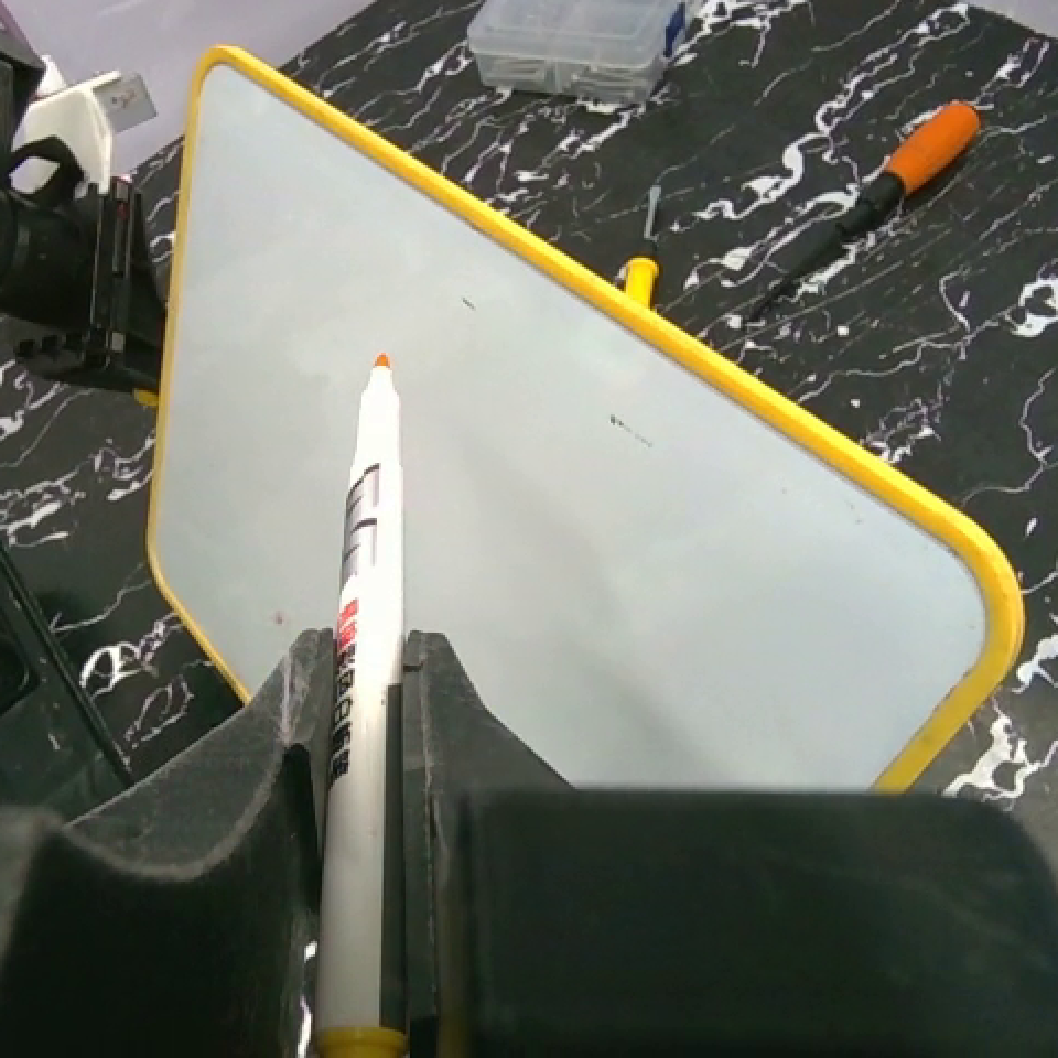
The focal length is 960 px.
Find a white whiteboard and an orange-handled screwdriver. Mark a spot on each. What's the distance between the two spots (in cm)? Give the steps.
White whiteboard: pixel (721, 611), depth: about 24.7 cm
Orange-handled screwdriver: pixel (931, 148), depth: about 53.8 cm
Gap in the image plane: about 32.0 cm
Depth gap = 53.8 - 24.7 = 29.1 cm
Straight-line distance = sqrt(gap in the image plane^2 + depth gap^2) = sqrt(32.0^2 + 29.1^2) = 43.3 cm
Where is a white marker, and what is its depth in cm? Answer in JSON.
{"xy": [353, 1008], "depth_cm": 8.7}
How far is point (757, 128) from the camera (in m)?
0.609
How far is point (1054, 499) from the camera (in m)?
0.446
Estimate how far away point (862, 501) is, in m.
0.212
